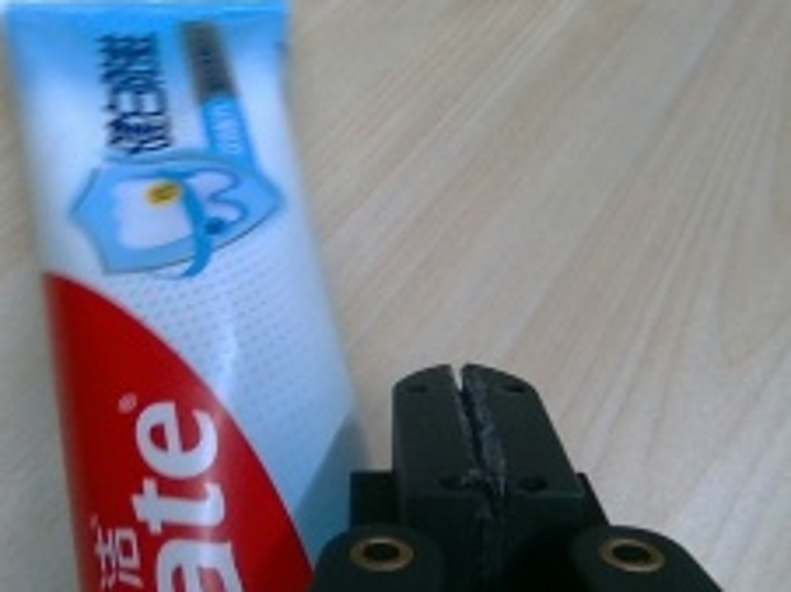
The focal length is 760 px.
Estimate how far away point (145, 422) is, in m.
0.102
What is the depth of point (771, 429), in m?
0.147
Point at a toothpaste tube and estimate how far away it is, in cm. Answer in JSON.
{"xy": [204, 380], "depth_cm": 10.4}
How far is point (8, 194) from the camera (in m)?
0.141
